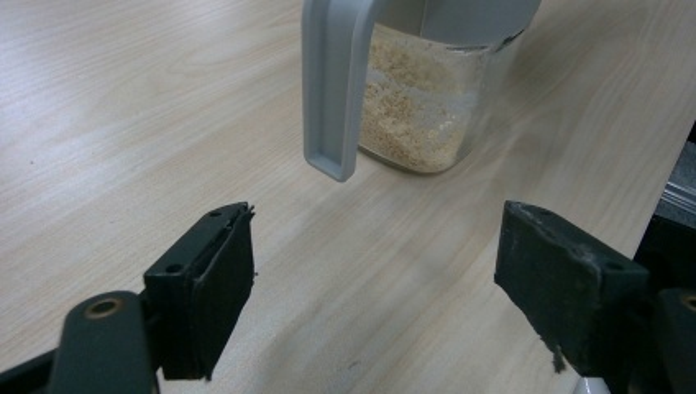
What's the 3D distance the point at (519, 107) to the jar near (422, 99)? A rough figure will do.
~0.10 m
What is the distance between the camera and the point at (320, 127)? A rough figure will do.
~0.13 m
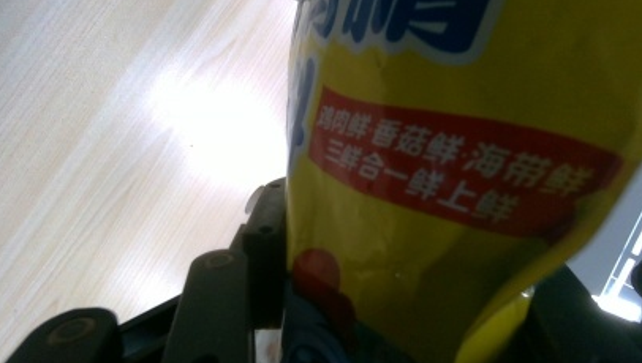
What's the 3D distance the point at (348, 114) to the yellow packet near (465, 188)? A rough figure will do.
~0.02 m
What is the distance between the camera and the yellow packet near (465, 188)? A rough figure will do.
~0.05 m
